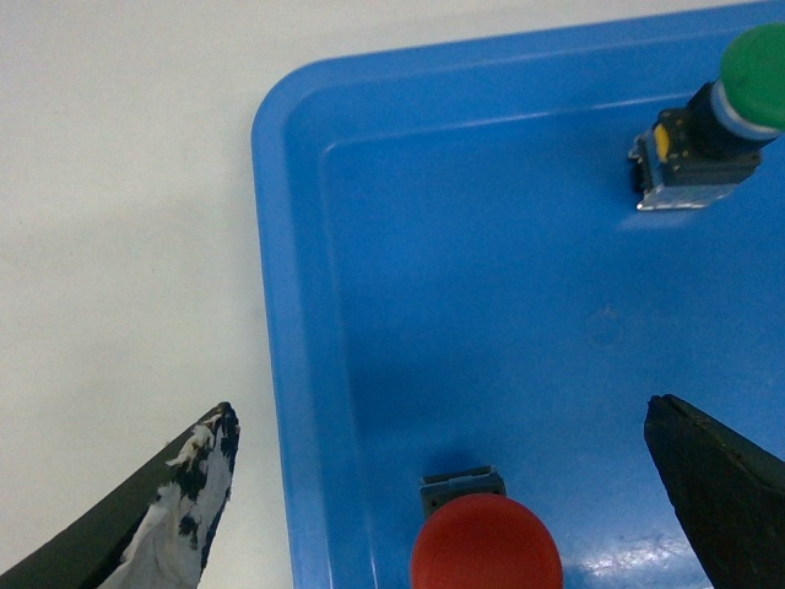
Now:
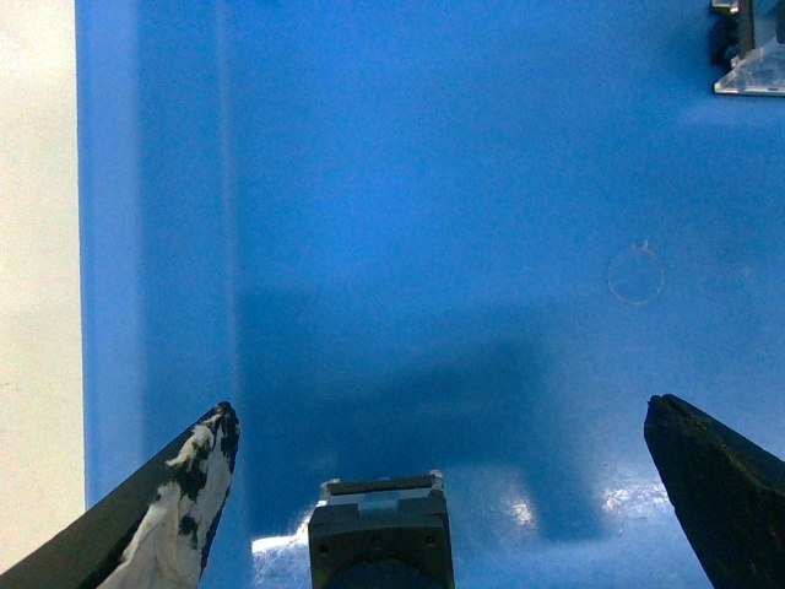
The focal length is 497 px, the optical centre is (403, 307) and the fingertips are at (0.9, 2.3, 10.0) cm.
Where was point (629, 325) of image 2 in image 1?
[604, 361]
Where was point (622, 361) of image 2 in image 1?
[602, 386]
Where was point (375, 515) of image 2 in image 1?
[460, 484]
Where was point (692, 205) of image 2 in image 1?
[633, 282]
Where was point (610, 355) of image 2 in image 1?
[594, 382]
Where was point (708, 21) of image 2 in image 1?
[627, 166]
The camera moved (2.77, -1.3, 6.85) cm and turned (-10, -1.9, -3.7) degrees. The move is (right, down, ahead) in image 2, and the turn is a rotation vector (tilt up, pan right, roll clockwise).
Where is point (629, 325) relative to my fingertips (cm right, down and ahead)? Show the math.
Match in image 1: (604, 361)
Lens distortion: small
With the camera's turn undone = (604, 361) rotated by (10, 1.9, 3.7) degrees = (621, 288)
Shift in y = 288 - 325 = -37 px
Pixels from centre = 288 - 307 = -19 px
Depth = (focal length * move down - pixels from centre * move ahead) / shift = (497 * (-1.3) - (-19) * 6.85) / (-37) = (-646.1 - (-130.15)) / (-37) = -515.95 / (-37) = 13.9 cm
Right of the camera = (x - centre x) * depth / focal length = (629 - 403) * 13.9 / 497 = 6.3 cm
Down from the camera = (y - centre y) * depth / focal length = (325 - 307) * 13.9 / 497 = 0.5 cm
From the fingertips = (right, down, depth) - fingertips = (6.3, 0.5, 13.9) - (0.9, 2.3, 10.0) = (5.4, -1.8, 3.9) cm
Would closing now pinch that exact spot? no
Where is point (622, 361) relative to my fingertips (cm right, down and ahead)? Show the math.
Match in image 1: (602, 386)
Lens distortion: small
With the camera's turn undone = (602, 386) rotated by (10, 1.9, 3.7) degrees = (616, 312)
Shift in y = 312 - 361 = -49 px
Pixels from centre = 312 - 307 = 5 px
Depth = (focal length * move down - pixels from centre * move ahead) / shift = (497 * (-1.3) - 5 * 6.85) / (-49) = (-646.1 - 34.25) / (-49) = -680.35 / (-49) = 13.9 cm
Right of the camera = (x - centre x) * depth / focal length = (622 - 403) * 13.9 / 497 = 6.1 cm
Down from the camera = (y - centre y) * depth / focal length = (361 - 307) * 13.9 / 497 = 1.5 cm
From the fingertips = (right, down, depth) - fingertips = (6.1, 1.5, 13.9) - (0.9, 2.3, 10.0) = (5.2, -0.8, 3.9) cm
Would closing now pinch that exact spot? no
